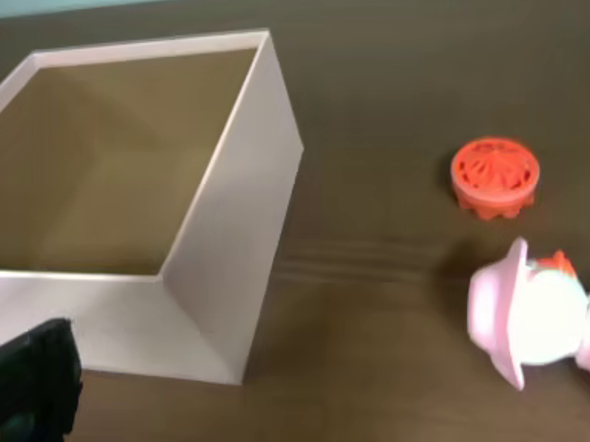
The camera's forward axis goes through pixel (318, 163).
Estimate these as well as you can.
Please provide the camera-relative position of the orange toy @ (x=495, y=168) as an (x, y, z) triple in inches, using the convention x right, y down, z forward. (4.3, 0.1, 12.0)
